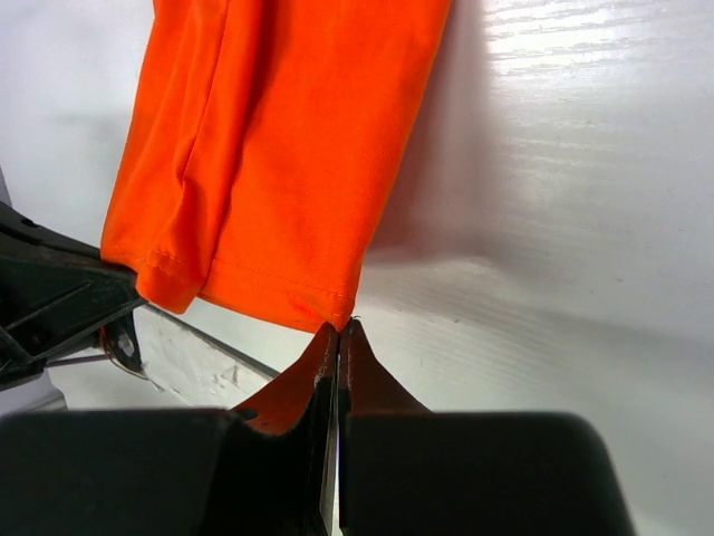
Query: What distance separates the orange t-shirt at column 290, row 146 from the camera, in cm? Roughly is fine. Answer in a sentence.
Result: The orange t-shirt at column 290, row 146 appears at a camera distance of 18 cm.
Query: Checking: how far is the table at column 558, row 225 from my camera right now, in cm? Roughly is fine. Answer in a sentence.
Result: From the viewpoint of this photo, the table at column 558, row 225 is 15 cm away.
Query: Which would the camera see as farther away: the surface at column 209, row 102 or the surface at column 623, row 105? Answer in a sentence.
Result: Of the surface at column 209, row 102 and the surface at column 623, row 105, the more distant from the viewpoint is the surface at column 209, row 102.
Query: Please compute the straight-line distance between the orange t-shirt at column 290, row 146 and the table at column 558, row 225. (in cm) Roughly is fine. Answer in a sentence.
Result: Between the orange t-shirt at column 290, row 146 and the table at column 558, row 225, the distance is 11 cm.
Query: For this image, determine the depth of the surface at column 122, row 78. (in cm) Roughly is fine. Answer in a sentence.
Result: Along the camera's viewing axis, the surface at column 122, row 78 is 30 cm out.
